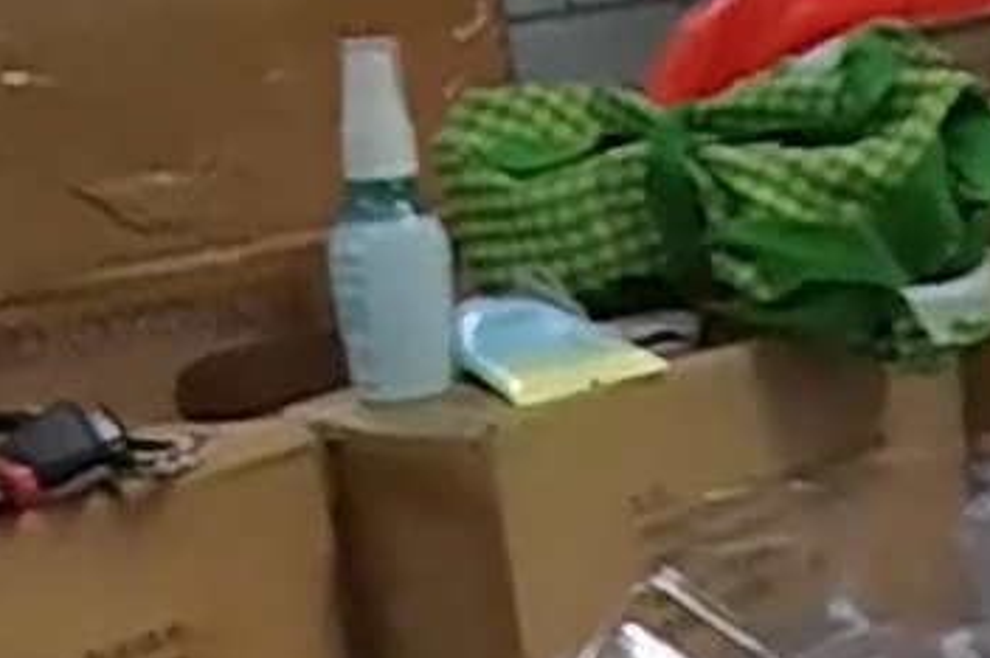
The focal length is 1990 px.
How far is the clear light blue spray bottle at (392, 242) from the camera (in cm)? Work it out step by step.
Edges: (376, 36), (399, 403)
Physical span: about 12.3 cm
Span in pixels = sqrt((399 - 376)^2 + (403 - 36)^2) = 368 px
Depth = focal length * physical span / span in pixels = 1990 * 12.3 / 368 = 66.5 cm
